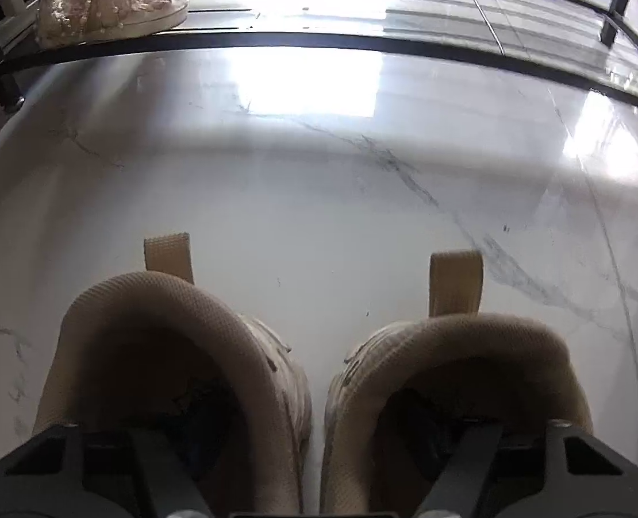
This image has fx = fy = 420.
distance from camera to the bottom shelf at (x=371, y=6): 45.3cm
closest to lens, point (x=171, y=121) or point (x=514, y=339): Point (x=514, y=339)
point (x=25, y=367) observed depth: 20.0cm
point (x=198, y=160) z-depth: 29.5cm
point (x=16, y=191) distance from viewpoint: 28.4cm
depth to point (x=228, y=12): 41.2cm
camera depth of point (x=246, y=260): 24.4cm
